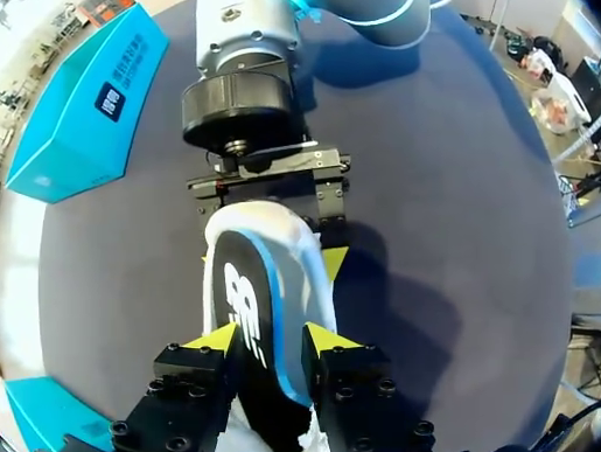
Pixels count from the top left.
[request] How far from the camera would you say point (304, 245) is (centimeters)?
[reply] Looks like 13.9 cm.
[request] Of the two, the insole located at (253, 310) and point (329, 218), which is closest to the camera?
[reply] The insole located at (253, 310) is nearer the lens.
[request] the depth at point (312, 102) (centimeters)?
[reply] 27.5 cm from the camera.
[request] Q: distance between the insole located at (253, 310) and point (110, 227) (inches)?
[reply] roughly 12.4 in
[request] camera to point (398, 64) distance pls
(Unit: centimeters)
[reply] I'd say 27.2 cm.
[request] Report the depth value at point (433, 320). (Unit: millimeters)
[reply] Roughly 200 mm from the viewpoint.
